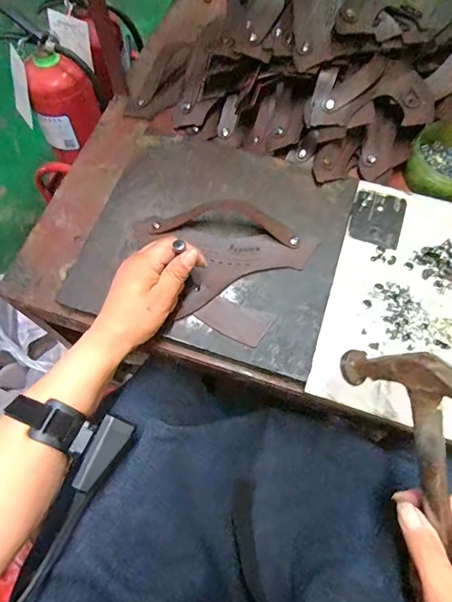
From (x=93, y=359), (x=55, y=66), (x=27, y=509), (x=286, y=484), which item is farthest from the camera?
(x=55, y=66)

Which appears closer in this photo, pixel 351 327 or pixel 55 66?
pixel 351 327

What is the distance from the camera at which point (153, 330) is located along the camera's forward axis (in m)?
0.406

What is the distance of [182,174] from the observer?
0.554m

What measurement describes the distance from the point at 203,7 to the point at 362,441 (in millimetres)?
741

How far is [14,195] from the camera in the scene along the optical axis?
118.9cm

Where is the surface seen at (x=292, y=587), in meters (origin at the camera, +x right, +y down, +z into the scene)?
(0.069, 0.299, 0.427)

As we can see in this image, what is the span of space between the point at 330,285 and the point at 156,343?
8.33 inches

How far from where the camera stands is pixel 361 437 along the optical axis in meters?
0.478

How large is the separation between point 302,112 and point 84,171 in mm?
307

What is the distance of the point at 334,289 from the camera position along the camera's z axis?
0.475 metres

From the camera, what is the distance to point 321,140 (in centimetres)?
53.4

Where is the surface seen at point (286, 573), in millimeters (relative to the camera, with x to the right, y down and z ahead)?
(65, 293, 438)

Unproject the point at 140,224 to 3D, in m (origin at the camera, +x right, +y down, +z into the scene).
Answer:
(-0.105, -0.094, 0.501)

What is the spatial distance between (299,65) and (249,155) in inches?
4.80

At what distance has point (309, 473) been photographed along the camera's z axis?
49.4 centimetres

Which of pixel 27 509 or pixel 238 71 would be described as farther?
pixel 238 71

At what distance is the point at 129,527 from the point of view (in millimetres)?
404

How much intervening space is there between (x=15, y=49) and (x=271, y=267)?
65.5cm

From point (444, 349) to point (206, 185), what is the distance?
0.349 m

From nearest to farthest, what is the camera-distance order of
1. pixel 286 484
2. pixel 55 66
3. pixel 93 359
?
pixel 93 359, pixel 286 484, pixel 55 66

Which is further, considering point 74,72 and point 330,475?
point 74,72

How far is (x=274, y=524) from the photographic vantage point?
0.478m
